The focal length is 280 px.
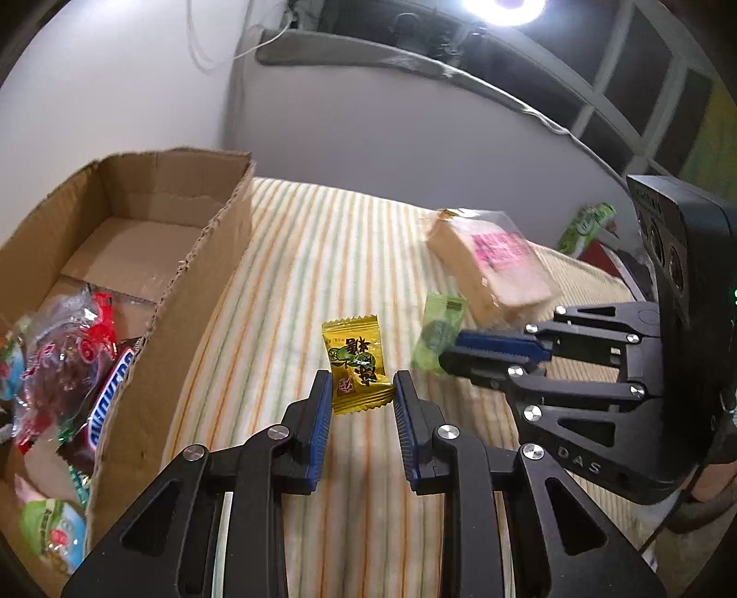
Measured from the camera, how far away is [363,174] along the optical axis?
0.680m

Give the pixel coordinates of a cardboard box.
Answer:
[207, 258]

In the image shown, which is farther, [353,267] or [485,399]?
[353,267]

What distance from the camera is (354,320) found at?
14.0cm

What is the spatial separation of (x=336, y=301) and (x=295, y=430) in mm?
108

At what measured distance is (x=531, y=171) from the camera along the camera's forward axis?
650mm

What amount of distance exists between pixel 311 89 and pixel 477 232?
1.807ft

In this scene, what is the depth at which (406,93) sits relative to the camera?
0.508m

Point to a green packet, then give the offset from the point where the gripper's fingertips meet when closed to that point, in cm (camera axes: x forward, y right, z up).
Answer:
[585, 226], offset (58.6, 76.7, 31.3)

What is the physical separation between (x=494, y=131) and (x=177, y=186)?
0.726m

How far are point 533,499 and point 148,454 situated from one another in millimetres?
137

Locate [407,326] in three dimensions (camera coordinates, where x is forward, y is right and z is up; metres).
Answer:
(0.182, 0.030, -0.013)

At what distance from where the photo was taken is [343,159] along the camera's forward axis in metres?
0.645

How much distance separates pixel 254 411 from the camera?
0.124m

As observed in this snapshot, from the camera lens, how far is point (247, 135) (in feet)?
1.852

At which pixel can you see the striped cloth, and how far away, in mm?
[323, 249], 210 mm

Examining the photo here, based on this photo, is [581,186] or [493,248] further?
[581,186]

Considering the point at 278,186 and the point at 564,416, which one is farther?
the point at 278,186

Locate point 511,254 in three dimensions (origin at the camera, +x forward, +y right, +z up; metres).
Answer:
(0.204, 0.121, 0.043)

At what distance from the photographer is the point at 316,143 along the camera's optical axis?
0.605 meters

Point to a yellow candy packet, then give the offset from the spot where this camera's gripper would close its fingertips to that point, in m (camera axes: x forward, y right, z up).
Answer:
[355, 364], offset (-0.003, -0.003, 0.009)
